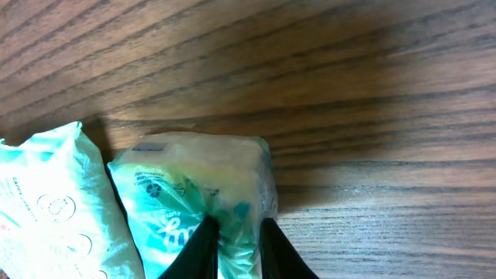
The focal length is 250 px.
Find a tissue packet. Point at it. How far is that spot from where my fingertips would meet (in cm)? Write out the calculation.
Where the fingertips would meet: pixel (245, 230), depth: about 9.5 cm
Tissue packet: pixel (188, 175), depth: about 8.2 cm
Forward = object depth - fingertip depth = 8.2 - 9.5 = -1.3 cm
Right of the fingertips: about -1.8 cm
Down from the fingertips: about -2.3 cm
Straight-line distance = sqrt(forward^2 + right^2 + down^2) = sqrt((-1.3)^2 + (-1.8)^2 + (-2.3)^2) = 3.2 cm
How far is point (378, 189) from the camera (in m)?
0.087
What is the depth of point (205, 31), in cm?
8.1
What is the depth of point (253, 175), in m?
0.083
